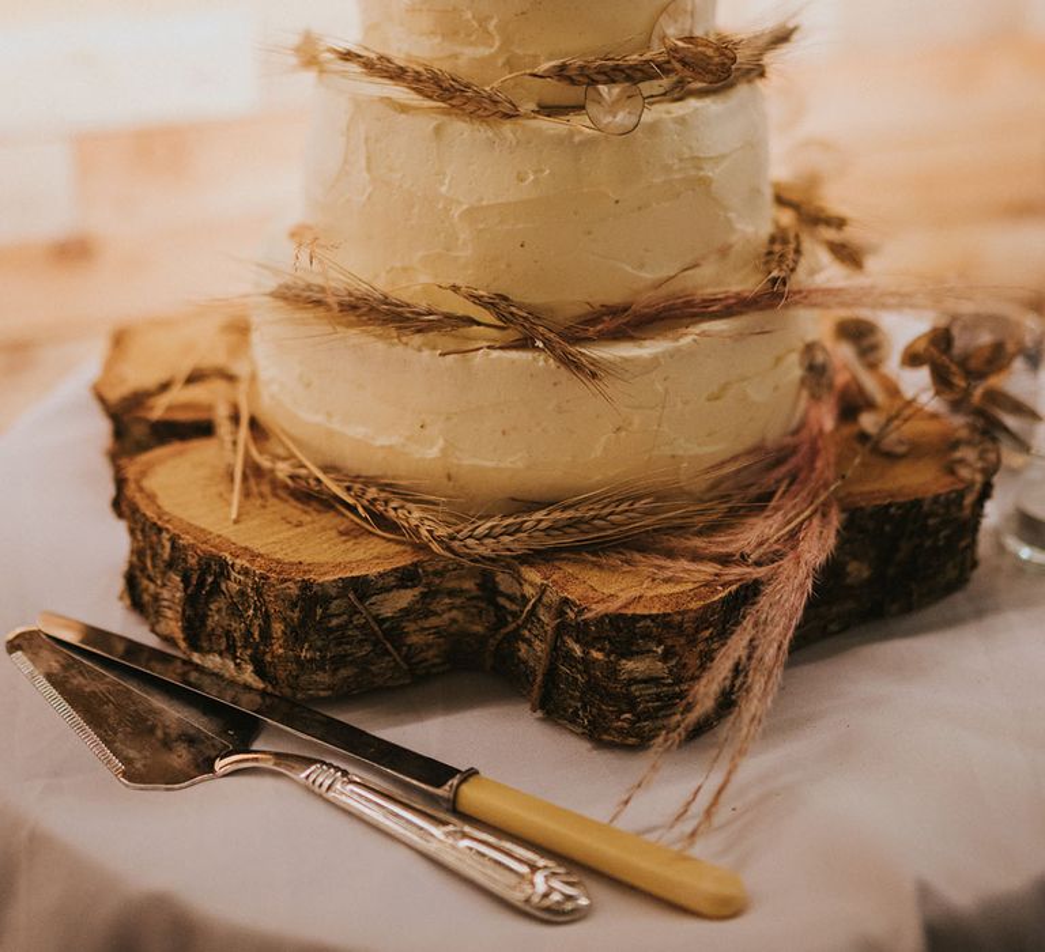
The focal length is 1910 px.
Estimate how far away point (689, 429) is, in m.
0.909
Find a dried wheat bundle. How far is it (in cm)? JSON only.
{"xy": [520, 527], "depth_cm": 89.0}
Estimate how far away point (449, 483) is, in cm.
91.2
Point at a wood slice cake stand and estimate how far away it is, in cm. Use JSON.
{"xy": [456, 611], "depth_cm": 91.8}
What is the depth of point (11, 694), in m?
0.900
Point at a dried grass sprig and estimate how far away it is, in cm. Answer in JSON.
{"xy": [769, 616], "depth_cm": 86.7}
